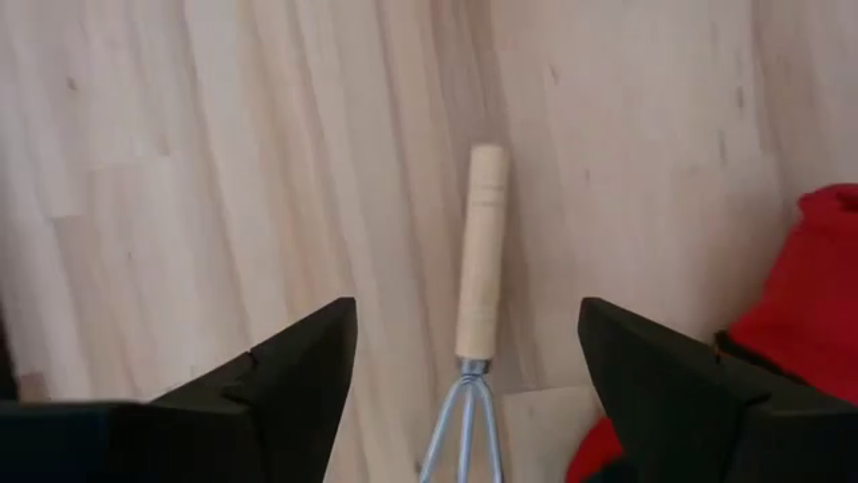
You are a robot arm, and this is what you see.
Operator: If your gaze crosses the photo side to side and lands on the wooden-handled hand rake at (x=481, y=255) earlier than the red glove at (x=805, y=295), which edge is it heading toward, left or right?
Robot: right
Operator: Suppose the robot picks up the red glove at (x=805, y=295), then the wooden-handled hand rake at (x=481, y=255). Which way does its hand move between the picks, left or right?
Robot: left
